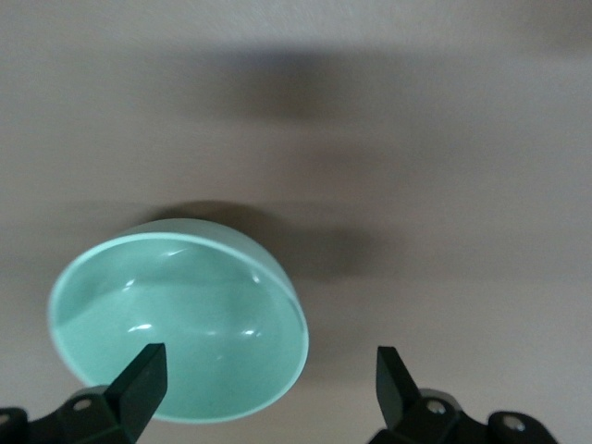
Operator: At which pixel can you see a green bowl, and how far away, in cm? It may not be in the frame, in which case answer 'None'.
Robot: <177, 318>, 23.3 cm
